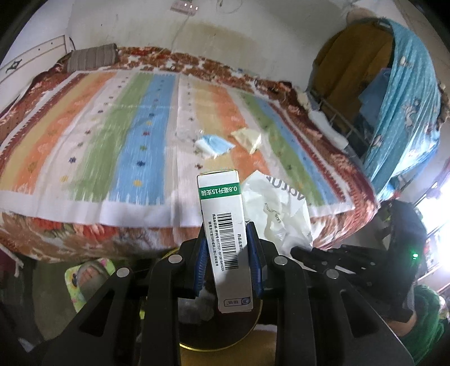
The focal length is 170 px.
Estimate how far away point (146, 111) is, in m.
0.505
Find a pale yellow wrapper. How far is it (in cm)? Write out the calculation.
Position in the image: (249, 138)
Opposite edges: (240, 128), (259, 147)
Apparent size = √((259 − 240)² + (147 − 128)²) = 27 px
True size ≈ 8.8 cm
Distance = focal length × true size / apparent size = 170 × 8.8 / 27 = 55.4 cm
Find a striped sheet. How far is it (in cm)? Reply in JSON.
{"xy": [112, 127], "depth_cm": 40.3}
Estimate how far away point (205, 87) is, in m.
0.800
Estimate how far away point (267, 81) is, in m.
1.154
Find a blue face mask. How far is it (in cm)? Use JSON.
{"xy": [214, 145], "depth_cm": 48.3}
